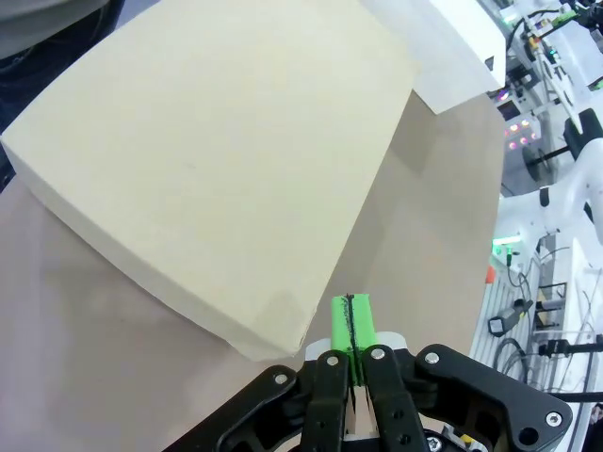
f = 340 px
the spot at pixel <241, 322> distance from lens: 18.3 cm.
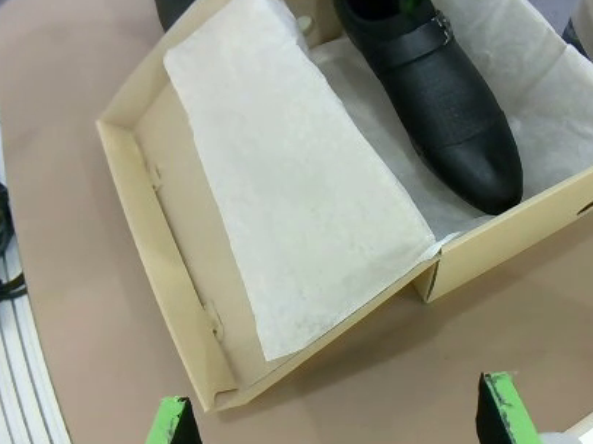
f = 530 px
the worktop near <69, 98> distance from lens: 62.3 cm.
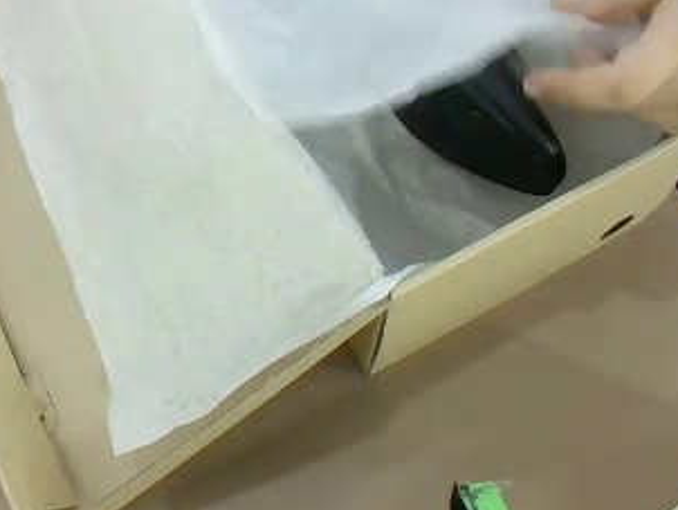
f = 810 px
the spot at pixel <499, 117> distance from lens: 44.6 cm.
